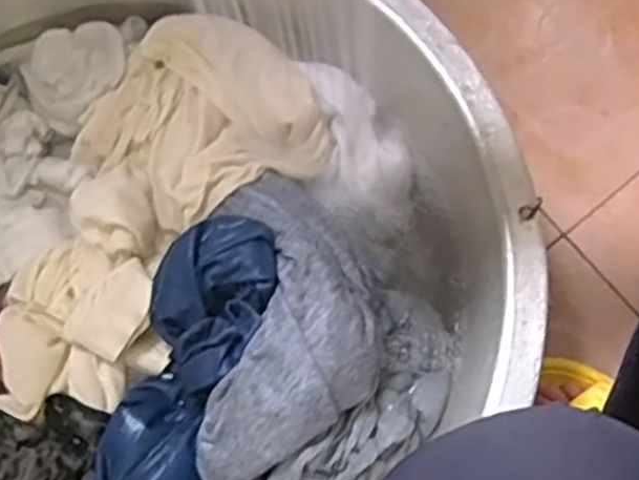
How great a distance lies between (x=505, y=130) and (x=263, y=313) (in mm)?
227

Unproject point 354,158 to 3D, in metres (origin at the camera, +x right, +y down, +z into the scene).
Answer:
(0.030, -0.068, 0.679)

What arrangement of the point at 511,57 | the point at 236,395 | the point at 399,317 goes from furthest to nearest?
the point at 511,57, the point at 399,317, the point at 236,395

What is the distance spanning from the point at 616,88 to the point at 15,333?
598 millimetres

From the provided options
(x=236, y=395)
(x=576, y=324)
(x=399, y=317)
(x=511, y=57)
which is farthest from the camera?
(x=511, y=57)

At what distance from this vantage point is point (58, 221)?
2.241 feet

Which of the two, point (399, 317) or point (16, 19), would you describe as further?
point (16, 19)

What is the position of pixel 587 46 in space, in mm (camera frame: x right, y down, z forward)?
(274, -197, 811)

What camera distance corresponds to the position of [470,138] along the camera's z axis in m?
0.610

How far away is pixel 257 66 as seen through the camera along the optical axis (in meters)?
0.714

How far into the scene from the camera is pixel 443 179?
667mm

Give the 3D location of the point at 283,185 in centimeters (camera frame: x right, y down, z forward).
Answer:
(-2.8, -4.4, 67.1)

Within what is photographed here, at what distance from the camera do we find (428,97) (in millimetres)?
643

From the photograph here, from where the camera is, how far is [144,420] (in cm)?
60.9

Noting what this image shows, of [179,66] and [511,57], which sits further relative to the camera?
[511,57]

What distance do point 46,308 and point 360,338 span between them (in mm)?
254

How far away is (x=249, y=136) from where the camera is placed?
68.7 centimetres

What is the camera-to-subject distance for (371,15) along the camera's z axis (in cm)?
66.2

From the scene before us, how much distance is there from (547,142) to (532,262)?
25.0 cm

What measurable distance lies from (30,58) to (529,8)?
0.479m

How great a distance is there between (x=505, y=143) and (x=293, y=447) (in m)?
0.274

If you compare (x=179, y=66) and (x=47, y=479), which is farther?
(x=179, y=66)

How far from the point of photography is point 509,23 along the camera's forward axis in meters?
0.817
